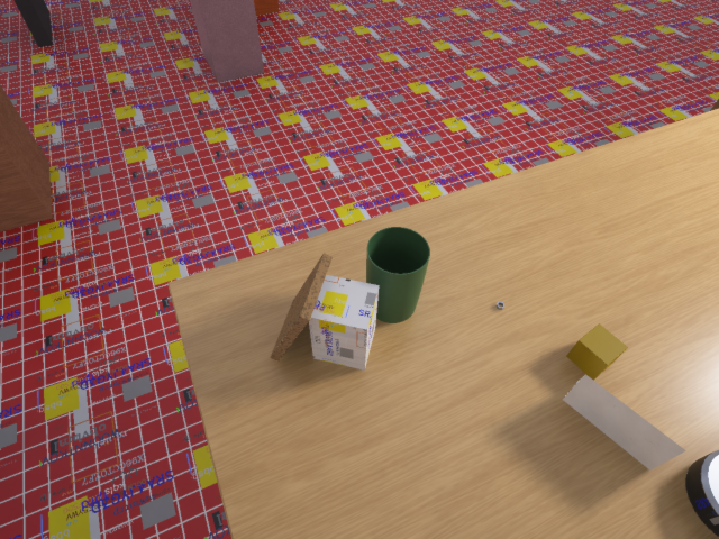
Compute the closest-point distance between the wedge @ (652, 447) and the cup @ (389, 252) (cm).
19.5 cm
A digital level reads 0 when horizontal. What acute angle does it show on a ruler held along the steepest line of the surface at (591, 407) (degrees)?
90 deg
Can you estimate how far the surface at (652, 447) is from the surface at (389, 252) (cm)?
34.3 cm
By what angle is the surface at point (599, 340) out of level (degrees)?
0 deg
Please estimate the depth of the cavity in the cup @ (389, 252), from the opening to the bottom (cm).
10.4 cm
